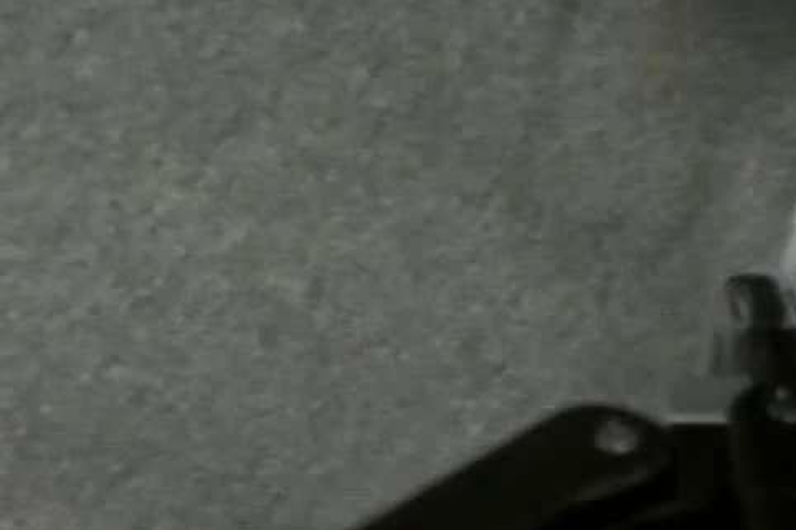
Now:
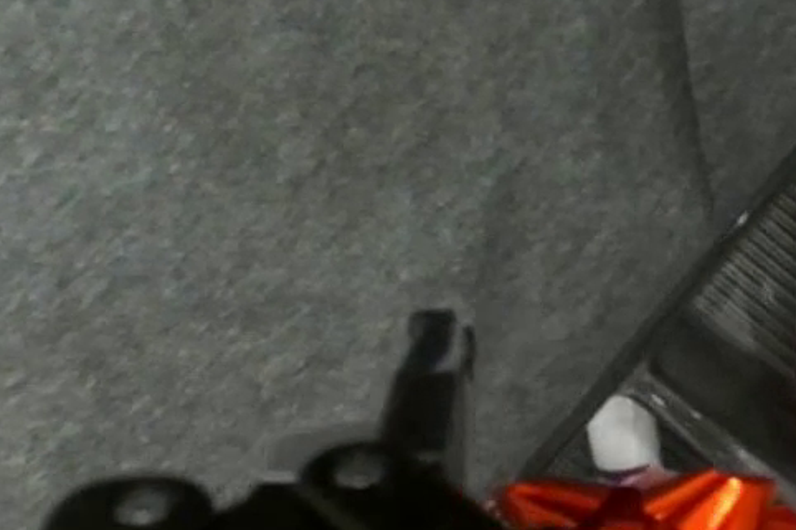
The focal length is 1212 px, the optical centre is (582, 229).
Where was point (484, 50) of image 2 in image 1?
out of view
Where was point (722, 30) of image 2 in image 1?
out of view
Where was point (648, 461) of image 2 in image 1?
out of view
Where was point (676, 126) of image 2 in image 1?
out of view
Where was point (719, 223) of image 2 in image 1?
out of view
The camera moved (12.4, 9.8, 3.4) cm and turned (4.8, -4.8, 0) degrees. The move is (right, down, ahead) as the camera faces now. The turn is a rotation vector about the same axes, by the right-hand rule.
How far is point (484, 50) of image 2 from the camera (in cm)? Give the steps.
Match in image 1: out of view, so can't triangulate
Depth ≈ 26.9 cm
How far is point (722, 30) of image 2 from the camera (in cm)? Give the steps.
Match in image 1: out of view, so can't triangulate
Depth ≈ 26.6 cm
